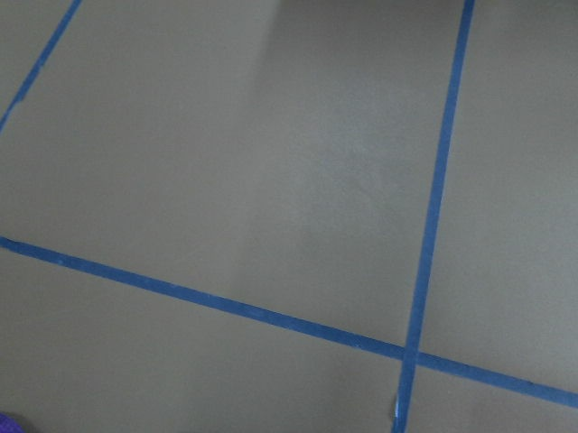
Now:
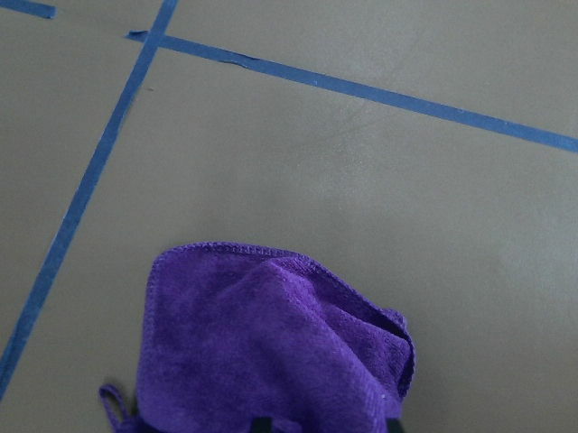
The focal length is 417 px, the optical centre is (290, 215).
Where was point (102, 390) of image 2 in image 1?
out of view
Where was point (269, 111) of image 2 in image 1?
[19, 287]
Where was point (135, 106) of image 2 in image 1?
out of view
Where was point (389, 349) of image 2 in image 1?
out of view
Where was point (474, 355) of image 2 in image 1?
out of view
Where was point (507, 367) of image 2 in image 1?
out of view
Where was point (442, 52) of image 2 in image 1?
[171, 231]
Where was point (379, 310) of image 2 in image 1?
out of view
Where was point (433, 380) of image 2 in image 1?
out of view
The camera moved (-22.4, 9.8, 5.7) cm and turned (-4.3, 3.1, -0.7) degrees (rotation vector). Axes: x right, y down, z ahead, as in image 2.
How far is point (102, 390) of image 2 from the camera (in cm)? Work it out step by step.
Match in image 1: out of view, so can't triangulate
Estimated depth ≈ 22.0 cm
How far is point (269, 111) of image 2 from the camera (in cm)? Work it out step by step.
Match in image 1: (19, 287)
Lens distortion: small
Without the rotation = (19, 287) rotated by (4.3, -3.1, 0.7) degrees = (-12, 254)
Parallax in x = -12 - 269 = -281 px
Pixels from centre = -12 - 290 = -302 px
Depth = (focal length * move right - pixels from centre * move ahead) / parallax = (417 * (-22.4) - (-302) * 5.7) / (-281) = (-9340.8 - (-1721.4)) / (-281) = -7619.4 / (-281) = 27.1 cm
